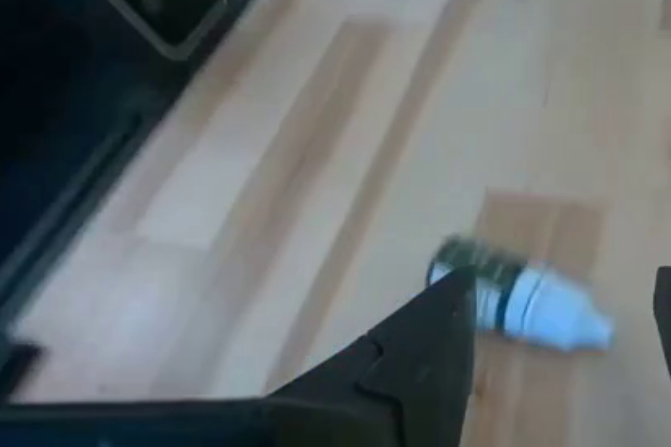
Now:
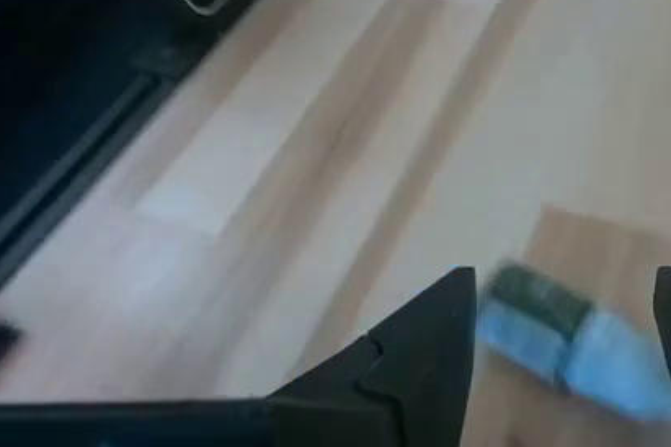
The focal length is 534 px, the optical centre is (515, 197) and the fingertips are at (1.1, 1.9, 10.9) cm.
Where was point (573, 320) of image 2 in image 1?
[511, 277]
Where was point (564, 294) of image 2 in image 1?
[503, 257]
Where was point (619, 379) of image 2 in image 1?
[553, 320]
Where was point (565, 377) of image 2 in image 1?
[507, 324]
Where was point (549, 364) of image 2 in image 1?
[492, 317]
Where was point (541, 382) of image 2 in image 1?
[488, 334]
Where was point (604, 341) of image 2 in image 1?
[539, 291]
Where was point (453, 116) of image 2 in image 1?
[404, 123]
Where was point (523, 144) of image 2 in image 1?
[466, 140]
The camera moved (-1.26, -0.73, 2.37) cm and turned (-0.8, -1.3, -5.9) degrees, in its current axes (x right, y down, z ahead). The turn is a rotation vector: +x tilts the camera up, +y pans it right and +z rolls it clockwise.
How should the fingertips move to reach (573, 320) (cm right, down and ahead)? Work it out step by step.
Same point in image 1: (511, 277)
Lens distortion: small
Without the rotation = (511, 277) rotated by (0.8, 1.3, 5.9) degrees = (515, 269)
Shift in x = 515 - 573 = -58 px
Pixels from centre = 515 - 515 = 0 px
Depth = (focal length * move right - pixels from centre * move ahead) / shift = (534 * (-1.26) - 0 * 2.37) / (-58) = (-672.84 - 0) / (-58) = -672.84 / (-58) = 11.6 cm
Right of the camera = (x - centre x) * depth / focal length = (573 - 515) * 11.6 / 534 = 1.3 cm
Down from the camera = (y - centre y) * depth / focal length = (320 - 197) * 11.6 / 534 = 2.7 cm
From the fingertips = (right, down, depth) - fingertips = (1.3, 2.7, 11.6) - (1.1, 1.9, 10.9) = (0.2, 0.8, 0.7) cm
Between the fingers? maybe
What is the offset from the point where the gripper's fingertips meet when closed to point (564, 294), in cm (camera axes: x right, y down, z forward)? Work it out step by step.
Same point in image 1: (503, 257)
Lens distortion: small
Without the rotation = (503, 257) rotated by (0.8, 1.3, 5.9) degrees = (509, 249)
Shift in x = 509 - 564 = -55 px
Pixels from centre = 509 - 515 = -6 px
Depth = (focal length * move right - pixels from centre * move ahead) / shift = (534 * (-1.26) - (-6) * 2.37) / (-55) = (-672.84 - (-14.22)) / (-55) = -658.62 / (-55) = 12.0 cm
Right of the camera = (x - centre x) * depth / focal length = (564 - 515) * 12.0 / 534 = 1.1 cm
Down from the camera = (y - centre y) * depth / focal length = (294 - 197) * 12.0 / 534 = 2.2 cm
From the fingertips = (right, down, depth) - fingertips = (1.1, 2.2, 12.0) - (1.1, 1.9, 10.9) = (0.0, 0.3, 1.1) cm
Between the fingers? maybe
